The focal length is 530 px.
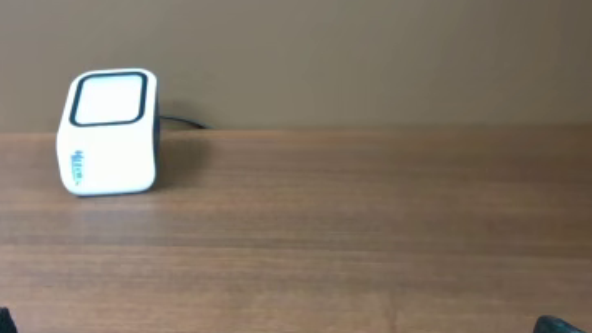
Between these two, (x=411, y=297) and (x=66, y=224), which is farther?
(x=66, y=224)

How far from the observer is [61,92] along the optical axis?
0.616m

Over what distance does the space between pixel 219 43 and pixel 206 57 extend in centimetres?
2.3

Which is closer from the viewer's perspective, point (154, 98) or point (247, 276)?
point (247, 276)

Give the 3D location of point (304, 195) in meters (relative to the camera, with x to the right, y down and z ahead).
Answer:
(0.007, 0.026, 0.500)

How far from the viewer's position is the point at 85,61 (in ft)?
1.960

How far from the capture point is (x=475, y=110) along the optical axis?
2.056ft

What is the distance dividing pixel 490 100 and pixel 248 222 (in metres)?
0.336

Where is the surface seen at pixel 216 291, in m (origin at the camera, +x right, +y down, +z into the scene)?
(-0.058, 0.090, 0.382)

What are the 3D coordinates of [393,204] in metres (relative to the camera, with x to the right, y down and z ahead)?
(0.088, 0.034, 0.484)

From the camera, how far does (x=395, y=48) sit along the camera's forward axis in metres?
0.592

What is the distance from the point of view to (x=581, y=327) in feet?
1.153

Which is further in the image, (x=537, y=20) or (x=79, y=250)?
(x=537, y=20)

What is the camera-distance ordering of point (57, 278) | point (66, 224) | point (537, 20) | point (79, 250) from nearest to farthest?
point (57, 278) → point (79, 250) → point (66, 224) → point (537, 20)

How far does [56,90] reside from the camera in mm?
615

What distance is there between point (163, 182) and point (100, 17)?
0.207 metres

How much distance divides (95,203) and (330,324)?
10.25 inches

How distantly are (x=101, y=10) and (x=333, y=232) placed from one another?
0.357 meters

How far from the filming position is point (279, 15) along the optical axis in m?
0.573

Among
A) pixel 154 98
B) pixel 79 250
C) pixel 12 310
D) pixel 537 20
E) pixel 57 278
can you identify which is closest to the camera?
pixel 12 310

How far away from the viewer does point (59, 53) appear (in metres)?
0.593

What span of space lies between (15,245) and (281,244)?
0.726ft

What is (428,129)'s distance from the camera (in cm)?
62.5
